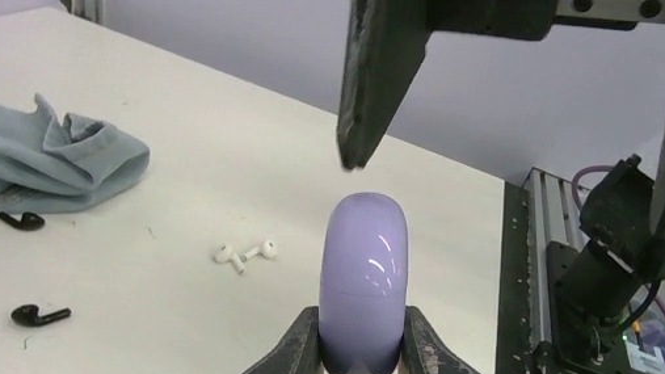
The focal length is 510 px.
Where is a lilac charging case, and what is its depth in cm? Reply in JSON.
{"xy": [366, 242], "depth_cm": 11.4}
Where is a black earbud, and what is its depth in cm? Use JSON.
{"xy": [25, 316], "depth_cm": 32.0}
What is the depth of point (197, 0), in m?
0.746
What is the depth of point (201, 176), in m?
0.508
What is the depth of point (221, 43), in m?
0.774
